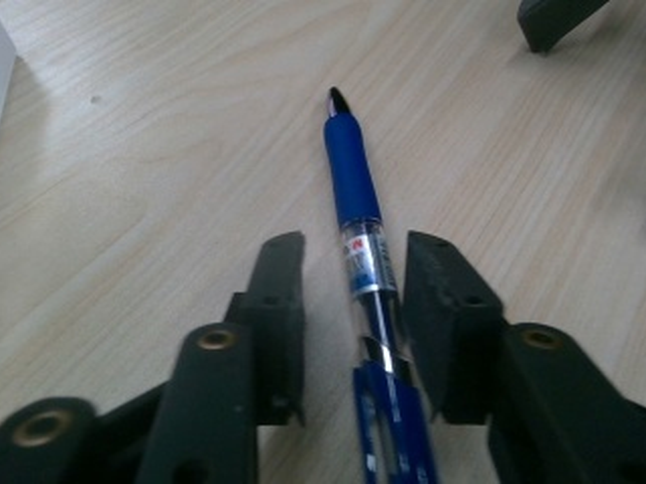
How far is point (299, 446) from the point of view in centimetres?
9.6

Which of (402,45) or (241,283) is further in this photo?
(402,45)

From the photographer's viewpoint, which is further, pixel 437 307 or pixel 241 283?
pixel 241 283

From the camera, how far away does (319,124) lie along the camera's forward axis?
145 millimetres

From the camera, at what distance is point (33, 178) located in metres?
0.128

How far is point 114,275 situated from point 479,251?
0.326 feet

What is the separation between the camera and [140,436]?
0.201ft

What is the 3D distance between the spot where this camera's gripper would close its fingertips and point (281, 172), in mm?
40

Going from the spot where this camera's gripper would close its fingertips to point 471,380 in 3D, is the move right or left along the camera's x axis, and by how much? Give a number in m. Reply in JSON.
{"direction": "right", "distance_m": 0.017}

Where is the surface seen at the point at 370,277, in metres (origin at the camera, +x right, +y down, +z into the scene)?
(0.010, 0.008, 0.095)

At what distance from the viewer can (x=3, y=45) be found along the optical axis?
14.5cm

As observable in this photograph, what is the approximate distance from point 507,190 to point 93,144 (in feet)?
0.425

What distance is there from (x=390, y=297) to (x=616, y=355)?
64mm

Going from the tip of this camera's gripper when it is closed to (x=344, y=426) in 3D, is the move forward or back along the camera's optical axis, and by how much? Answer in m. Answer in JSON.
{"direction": "back", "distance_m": 0.019}

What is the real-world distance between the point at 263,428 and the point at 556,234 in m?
0.097

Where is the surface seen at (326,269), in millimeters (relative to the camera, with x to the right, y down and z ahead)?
(1, 7, 108)

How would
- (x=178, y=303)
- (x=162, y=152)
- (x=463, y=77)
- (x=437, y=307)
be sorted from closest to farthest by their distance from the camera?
(x=437, y=307), (x=178, y=303), (x=162, y=152), (x=463, y=77)

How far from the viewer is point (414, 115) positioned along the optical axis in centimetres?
14.9

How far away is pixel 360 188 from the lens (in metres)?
0.109

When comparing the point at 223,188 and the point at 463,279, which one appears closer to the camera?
the point at 463,279

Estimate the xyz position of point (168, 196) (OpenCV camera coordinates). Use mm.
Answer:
(-45, -13, 127)

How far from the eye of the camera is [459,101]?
15.4cm

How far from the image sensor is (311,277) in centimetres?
10.9

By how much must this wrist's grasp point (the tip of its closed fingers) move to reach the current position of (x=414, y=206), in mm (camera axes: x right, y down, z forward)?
(20, -18, 16)

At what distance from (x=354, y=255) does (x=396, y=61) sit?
0.097 meters

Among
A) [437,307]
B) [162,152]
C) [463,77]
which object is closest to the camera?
[437,307]

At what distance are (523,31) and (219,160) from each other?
0.119m
